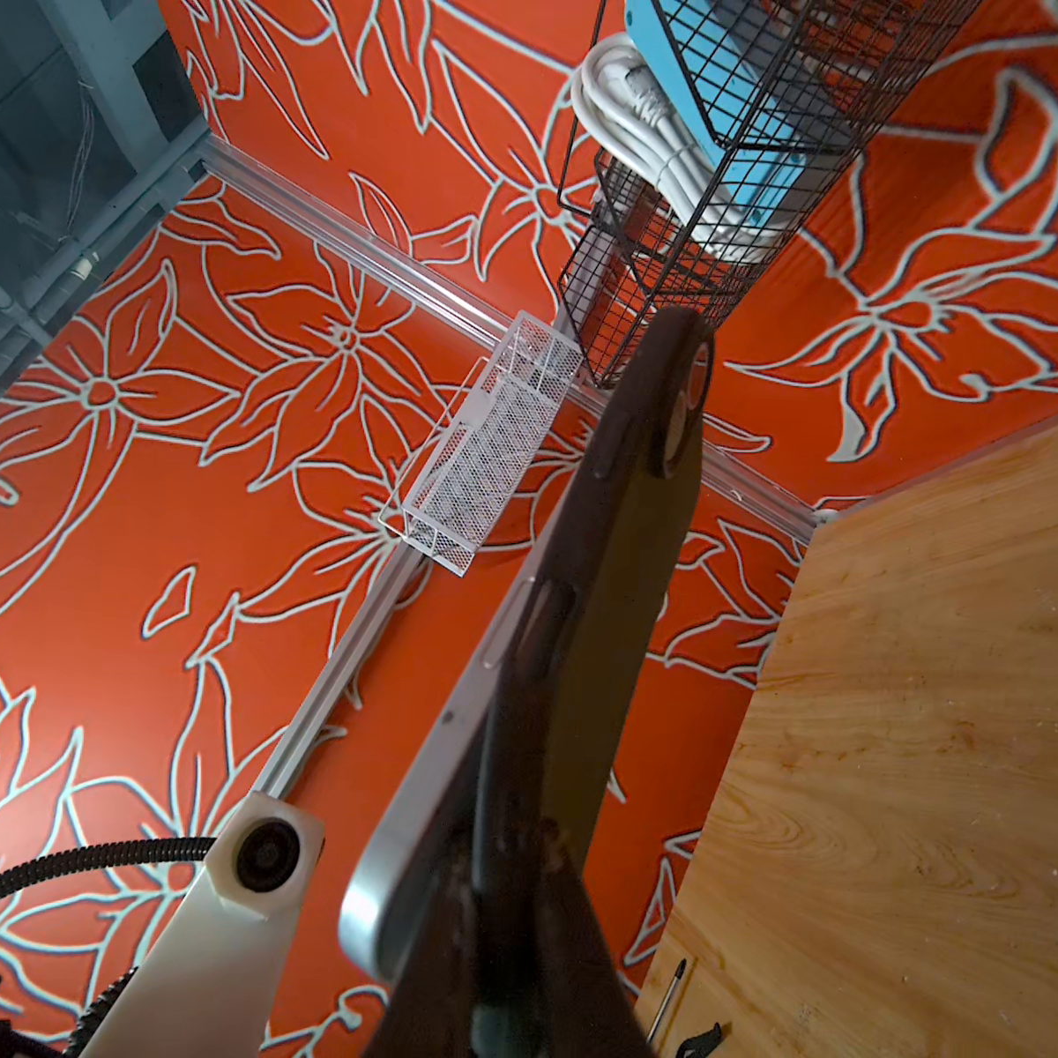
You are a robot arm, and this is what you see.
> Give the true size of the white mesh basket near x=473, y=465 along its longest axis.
about 27.6 cm
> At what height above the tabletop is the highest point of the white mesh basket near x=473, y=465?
about 42.7 cm
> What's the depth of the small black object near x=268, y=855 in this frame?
about 21.0 cm
